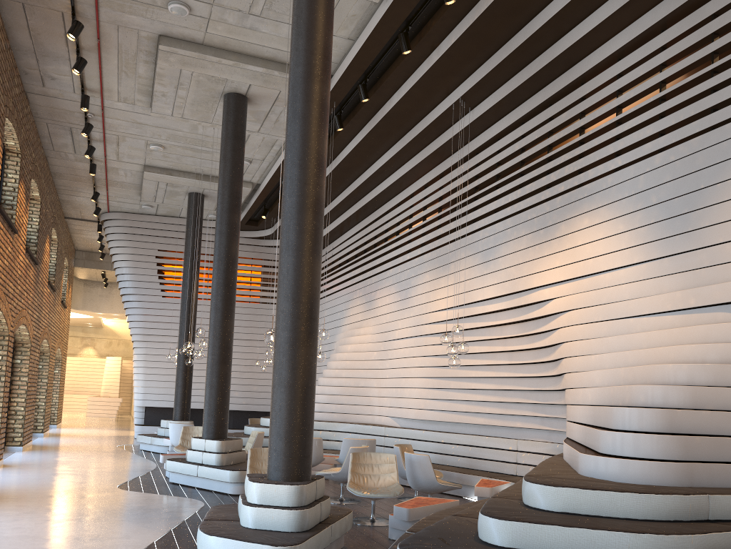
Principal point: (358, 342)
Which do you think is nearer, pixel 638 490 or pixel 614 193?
pixel 638 490

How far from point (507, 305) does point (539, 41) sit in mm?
3215

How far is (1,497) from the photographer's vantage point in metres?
7.72

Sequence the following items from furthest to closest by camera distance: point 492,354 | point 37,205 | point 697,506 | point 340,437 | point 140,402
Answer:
1. point 140,402
2. point 37,205
3. point 340,437
4. point 492,354
5. point 697,506

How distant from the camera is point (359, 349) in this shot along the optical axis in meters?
13.0

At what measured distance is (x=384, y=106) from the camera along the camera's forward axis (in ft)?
32.0

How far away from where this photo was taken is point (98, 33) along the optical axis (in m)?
8.46

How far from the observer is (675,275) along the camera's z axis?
5.87 m

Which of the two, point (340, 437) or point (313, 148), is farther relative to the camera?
point (340, 437)

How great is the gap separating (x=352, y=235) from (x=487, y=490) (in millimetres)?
8520

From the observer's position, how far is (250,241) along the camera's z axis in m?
17.8

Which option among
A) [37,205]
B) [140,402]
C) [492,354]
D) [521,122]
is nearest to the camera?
[521,122]

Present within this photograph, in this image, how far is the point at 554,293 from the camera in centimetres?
755

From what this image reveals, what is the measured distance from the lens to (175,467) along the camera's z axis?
9.38 meters

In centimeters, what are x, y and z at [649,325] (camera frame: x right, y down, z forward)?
(282, -17, 609)

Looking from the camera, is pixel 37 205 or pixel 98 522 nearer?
pixel 98 522

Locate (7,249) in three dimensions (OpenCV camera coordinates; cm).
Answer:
(-550, -145, 987)

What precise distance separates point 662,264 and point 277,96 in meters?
6.38

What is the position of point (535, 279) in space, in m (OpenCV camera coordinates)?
(2.22, -0.79, 7.87)

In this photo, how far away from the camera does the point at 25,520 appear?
654cm

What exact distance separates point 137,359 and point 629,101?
14369mm

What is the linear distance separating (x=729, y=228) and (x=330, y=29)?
386cm

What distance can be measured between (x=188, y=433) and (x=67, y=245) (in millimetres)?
10863
